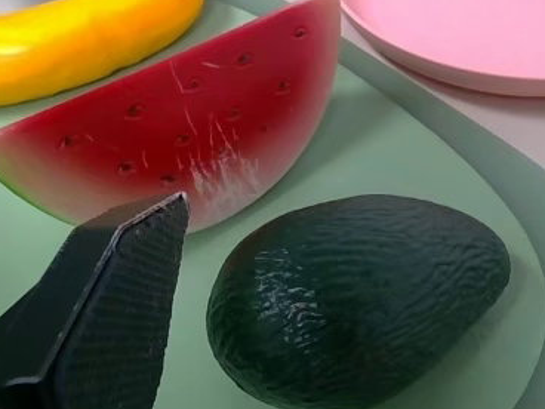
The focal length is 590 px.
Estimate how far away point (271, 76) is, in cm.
18.8
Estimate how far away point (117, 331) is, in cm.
7.0
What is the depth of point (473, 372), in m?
0.159
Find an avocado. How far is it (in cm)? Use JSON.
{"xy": [353, 295], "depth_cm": 13.6}
